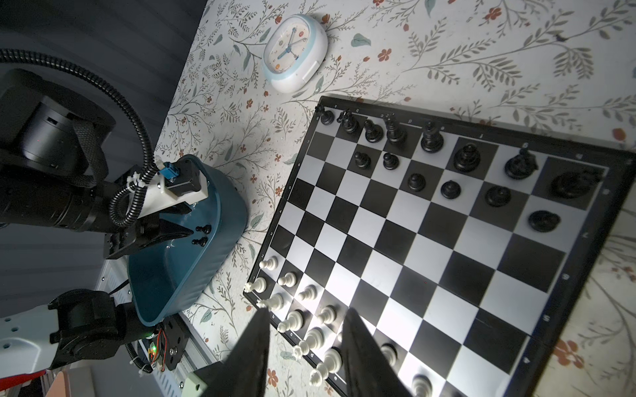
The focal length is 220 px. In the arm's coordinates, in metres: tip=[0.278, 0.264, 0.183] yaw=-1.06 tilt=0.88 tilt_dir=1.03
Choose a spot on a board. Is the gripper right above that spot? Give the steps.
Board: at (460, 286)
Where the gripper would land: (384, 283)
Gap right in the image ≈ 0.064 m
Gap up in the image ≈ 0.000 m
Image right, in the arm's axes = (cos(yaw), sin(yaw)) = (cos(-1.06), sin(-1.06)) = (0.489, -0.872)
Image up, in the arm's axes = (-sin(yaw), cos(yaw)) = (0.872, 0.489)
Move = gap right · image right + gap up · image up = 0.064 · (0.489, -0.872) + 0.000 · (0.872, 0.489) = (0.031, -0.056) m
Goal = tip + move = (0.278, 0.264) + (0.031, -0.056) = (0.309, 0.208) m
Distance to move = √(0.031² + (-0.056)²) = 0.064 m
Lined up (within 0.02 m)? 0.064 ≥ 0.02, so no
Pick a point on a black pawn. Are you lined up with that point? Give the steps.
Black pawn: at (544, 221)
Where the gripper would land: (384, 283)
Gap right in the image ≈ 0.121 m
Gap up in the image ≈ 0.047 m
Image right, in the arm's axes = (cos(yaw), sin(yaw)) = (cos(-1.06), sin(-1.06)) = (0.489, -0.872)
Image up, in the arm's axes = (-sin(yaw), cos(yaw)) = (0.872, 0.489)
Move = gap right · image right + gap up · image up = 0.121 · (0.489, -0.872) + 0.047 · (0.872, 0.489) = (0.100, -0.083) m
Goal = tip + move = (0.278, 0.264) + (0.100, -0.083) = (0.378, 0.181) m
Distance to move = √(0.100² + (-0.083)²) = 0.130 m
Lined up (within 0.02 m)? 0.130 ≥ 0.02, so no
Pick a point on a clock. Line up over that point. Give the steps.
Clock: at (294, 54)
Where the gripper would land: (384, 283)
Gap right in the image ≈ -0.094 m
Gap up in the image ≈ 0.291 m
Image right, in the arm's axes = (cos(yaw), sin(yaw)) = (cos(-1.06), sin(-1.06)) = (0.489, -0.872)
Image up, in the arm's axes = (-sin(yaw), cos(yaw)) = (0.872, 0.489)
Move = gap right · image right + gap up · image up = -0.094 · (0.489, -0.872) + 0.291 · (0.872, 0.489) = (0.208, 0.224) m
Goal = tip + move = (0.278, 0.264) + (0.208, 0.224) = (0.486, 0.488) m
Distance to move = √(0.208² + 0.224²) = 0.306 m
Lined up already (within 0.02 m)? 0.306 ≥ 0.02, so no
